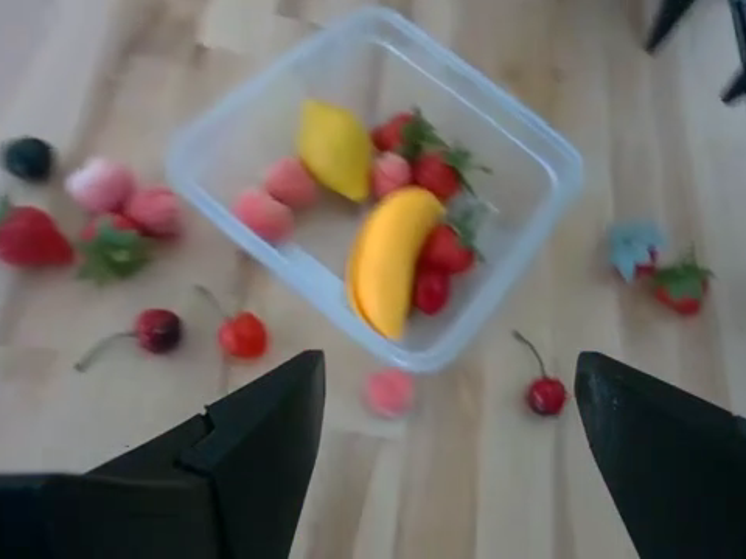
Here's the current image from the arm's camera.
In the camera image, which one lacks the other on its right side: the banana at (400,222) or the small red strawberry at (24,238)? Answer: the banana
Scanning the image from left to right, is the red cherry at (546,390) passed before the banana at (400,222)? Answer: no
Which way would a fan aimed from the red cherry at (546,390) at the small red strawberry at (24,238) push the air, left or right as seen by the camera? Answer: left
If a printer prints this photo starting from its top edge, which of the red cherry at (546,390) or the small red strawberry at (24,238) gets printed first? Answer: the small red strawberry
